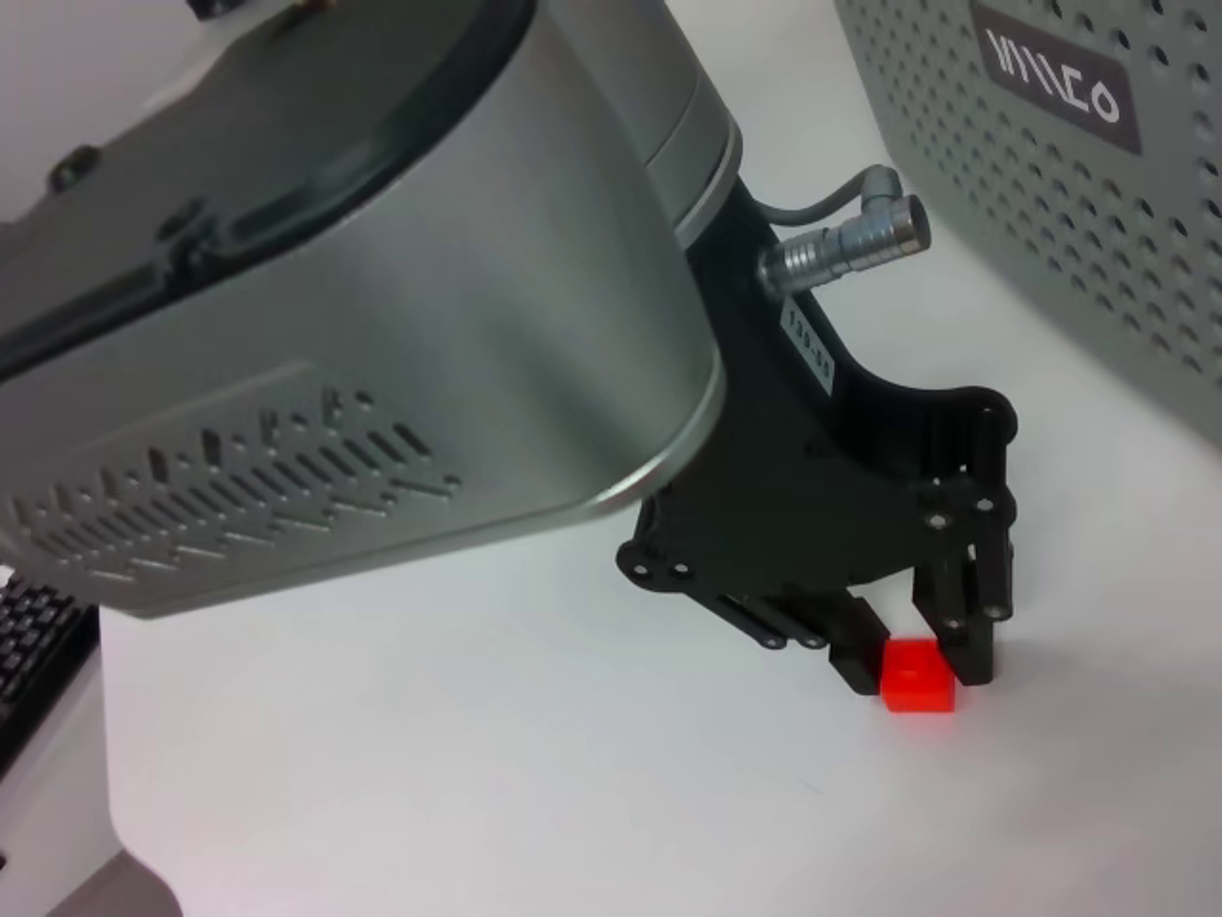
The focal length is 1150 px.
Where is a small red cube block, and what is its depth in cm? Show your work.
Pixel: (917, 673)
Opposite edges: (918, 639), (918, 713)
Apparent size = 713 - 639 = 74 px
Actual size: about 1.8 cm
Depth = focal length * actual size / apparent size = 1150 * 1.8 / 74 = 28.0 cm
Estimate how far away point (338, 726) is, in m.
0.364
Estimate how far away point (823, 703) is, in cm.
29.5
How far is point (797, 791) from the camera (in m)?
0.284
